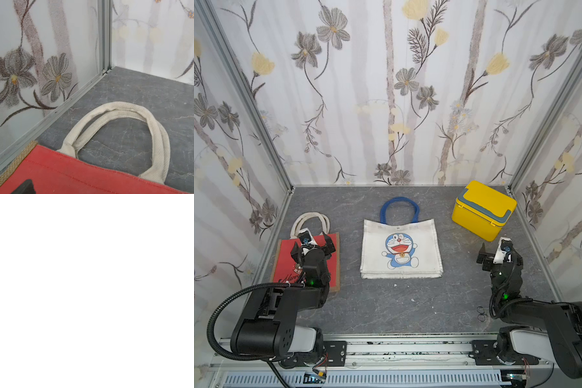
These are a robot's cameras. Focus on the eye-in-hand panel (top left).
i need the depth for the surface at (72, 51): approximately 17.4 inches
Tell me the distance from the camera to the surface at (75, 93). approximately 13.8 inches
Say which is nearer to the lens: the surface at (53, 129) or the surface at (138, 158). the surface at (138, 158)
